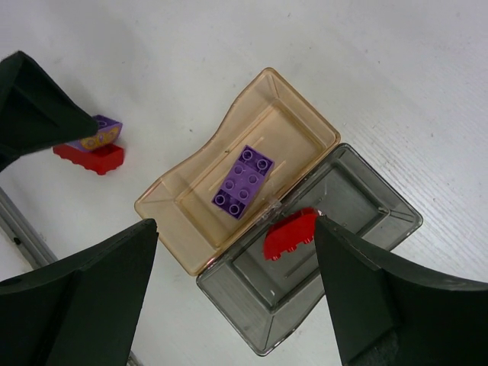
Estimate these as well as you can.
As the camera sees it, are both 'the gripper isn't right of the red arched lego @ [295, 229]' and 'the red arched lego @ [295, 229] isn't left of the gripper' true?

Yes.

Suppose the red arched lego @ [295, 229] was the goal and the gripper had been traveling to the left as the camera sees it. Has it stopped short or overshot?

Overshot.

